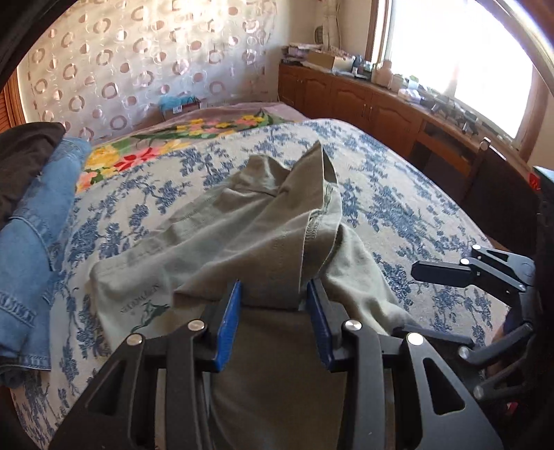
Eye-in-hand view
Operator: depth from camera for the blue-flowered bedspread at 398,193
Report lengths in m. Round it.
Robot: About 0.24 meters.
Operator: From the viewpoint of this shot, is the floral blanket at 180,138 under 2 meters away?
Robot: Yes.
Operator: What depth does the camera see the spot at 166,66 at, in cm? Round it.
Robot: About 119 centimeters.
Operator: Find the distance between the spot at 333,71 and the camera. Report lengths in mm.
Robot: About 1256 millimeters.
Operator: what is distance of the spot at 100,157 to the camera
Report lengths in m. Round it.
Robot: About 0.75 meters.
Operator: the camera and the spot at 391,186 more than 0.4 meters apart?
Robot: No.
